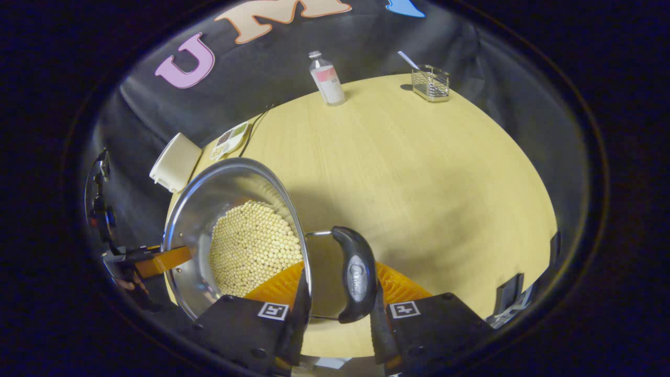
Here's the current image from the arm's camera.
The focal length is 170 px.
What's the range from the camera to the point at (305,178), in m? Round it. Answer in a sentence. The z-distance from the camera to the point at (305,178) is 0.31 metres.
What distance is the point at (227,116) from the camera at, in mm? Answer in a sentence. The point at (227,116) lies at roughly 499 millimetres from the camera.
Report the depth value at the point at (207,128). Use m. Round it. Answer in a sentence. The z-distance from the camera to the point at (207,128) is 0.51 metres.
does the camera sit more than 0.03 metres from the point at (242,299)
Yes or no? yes
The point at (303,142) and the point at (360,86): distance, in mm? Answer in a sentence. Taking depth into account, the point at (303,142) and the point at (360,86) are 319 millimetres apart.
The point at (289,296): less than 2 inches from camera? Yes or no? no
